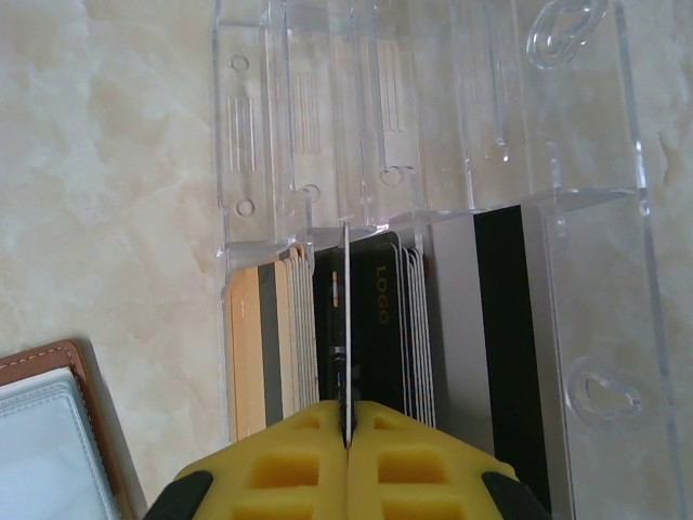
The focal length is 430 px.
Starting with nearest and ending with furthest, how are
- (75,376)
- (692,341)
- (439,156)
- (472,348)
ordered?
(472,348), (75,376), (439,156), (692,341)

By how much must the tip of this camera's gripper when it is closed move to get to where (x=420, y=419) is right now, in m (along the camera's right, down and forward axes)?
(0.017, 0.002, 0.009)

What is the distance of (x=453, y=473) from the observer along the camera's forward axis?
0.065 m

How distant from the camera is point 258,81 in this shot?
0.589ft

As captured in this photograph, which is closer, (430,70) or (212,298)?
(212,298)

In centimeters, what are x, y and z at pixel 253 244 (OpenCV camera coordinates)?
(-3.8, -0.8, 17.2)

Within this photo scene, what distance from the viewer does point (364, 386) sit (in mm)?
108

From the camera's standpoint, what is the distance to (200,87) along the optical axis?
17.4 centimetres

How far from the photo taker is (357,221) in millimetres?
183

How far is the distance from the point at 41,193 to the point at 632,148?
0.273 metres

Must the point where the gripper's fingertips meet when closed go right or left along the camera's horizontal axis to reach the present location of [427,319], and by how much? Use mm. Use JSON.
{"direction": "right", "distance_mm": 20}

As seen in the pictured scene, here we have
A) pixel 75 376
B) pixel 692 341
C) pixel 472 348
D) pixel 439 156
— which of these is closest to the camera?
pixel 472 348

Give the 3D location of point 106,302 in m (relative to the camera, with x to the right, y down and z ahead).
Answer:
(-0.090, 0.014, 0.159)

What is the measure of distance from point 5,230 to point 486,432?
174 mm

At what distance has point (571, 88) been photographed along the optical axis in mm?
215

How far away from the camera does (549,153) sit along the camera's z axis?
208 mm

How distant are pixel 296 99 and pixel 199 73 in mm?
41

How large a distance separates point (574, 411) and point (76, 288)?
8.63 inches

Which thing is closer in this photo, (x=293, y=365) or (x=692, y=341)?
(x=293, y=365)

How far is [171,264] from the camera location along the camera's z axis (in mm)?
165

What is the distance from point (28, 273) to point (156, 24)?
11.0cm

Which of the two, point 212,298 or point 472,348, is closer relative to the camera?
point 472,348

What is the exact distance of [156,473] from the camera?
0.157m

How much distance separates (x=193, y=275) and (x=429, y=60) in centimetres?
14.4

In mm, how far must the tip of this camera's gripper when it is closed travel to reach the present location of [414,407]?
18

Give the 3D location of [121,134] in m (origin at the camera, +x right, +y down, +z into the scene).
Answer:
(-0.088, -0.051, 0.166)

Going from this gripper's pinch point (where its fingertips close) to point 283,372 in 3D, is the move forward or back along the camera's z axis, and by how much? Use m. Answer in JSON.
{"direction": "forward", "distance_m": 0.026}
